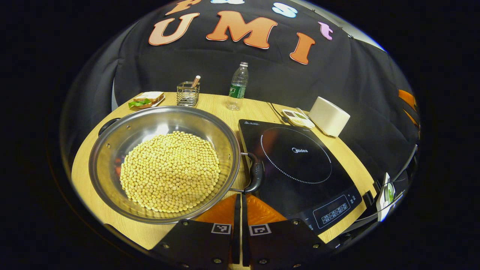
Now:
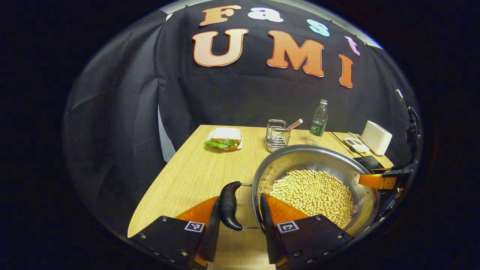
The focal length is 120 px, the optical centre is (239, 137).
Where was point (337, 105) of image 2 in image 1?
[285, 79]
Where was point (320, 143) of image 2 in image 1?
[244, 108]
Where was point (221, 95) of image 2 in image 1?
[162, 67]
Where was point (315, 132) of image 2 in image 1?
[232, 94]
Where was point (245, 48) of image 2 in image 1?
[191, 28]
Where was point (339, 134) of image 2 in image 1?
[280, 106]
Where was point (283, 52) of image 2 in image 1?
[225, 27]
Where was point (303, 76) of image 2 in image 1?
[243, 47]
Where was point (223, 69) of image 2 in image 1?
[168, 46]
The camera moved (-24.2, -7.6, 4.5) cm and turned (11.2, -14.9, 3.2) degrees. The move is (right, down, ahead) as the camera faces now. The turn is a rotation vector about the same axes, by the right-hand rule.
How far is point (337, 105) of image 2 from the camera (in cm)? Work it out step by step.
Same point in image 1: (285, 79)
Lens distortion: too large to triangulate
Depth by eye ≈ 60.0 cm
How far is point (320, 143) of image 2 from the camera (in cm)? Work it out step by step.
Same point in image 1: (244, 108)
Lens distortion: too large to triangulate
Depth by eye ≈ 47.7 cm
